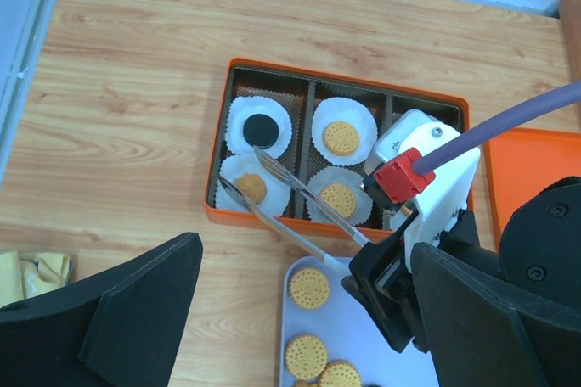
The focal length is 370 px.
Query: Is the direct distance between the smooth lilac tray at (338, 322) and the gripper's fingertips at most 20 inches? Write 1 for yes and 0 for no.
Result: 1
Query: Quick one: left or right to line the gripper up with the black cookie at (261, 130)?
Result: Left
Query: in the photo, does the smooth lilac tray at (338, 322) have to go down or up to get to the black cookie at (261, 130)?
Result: Up
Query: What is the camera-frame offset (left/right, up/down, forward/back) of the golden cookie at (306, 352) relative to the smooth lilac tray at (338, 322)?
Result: Left by 1.5 inches, down by 1.0 inches and back by 1.0 inches
